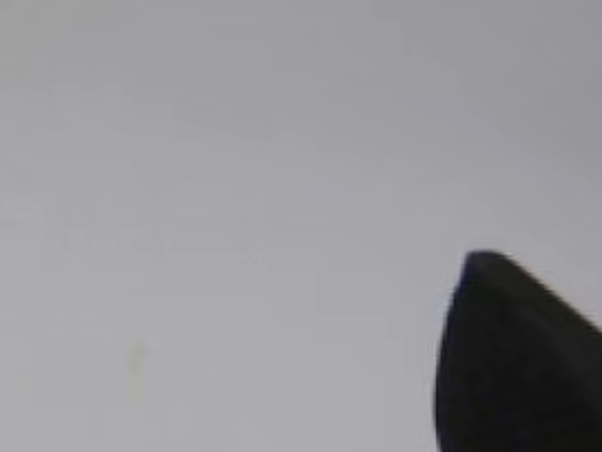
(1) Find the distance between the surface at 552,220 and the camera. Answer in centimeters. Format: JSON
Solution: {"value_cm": 40.1}
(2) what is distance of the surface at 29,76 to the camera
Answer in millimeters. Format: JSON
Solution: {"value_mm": 390}
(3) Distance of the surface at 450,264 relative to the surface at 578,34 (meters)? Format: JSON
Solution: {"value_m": 0.131}
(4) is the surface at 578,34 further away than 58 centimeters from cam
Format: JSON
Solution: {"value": false}
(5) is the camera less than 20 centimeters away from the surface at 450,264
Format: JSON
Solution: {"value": false}
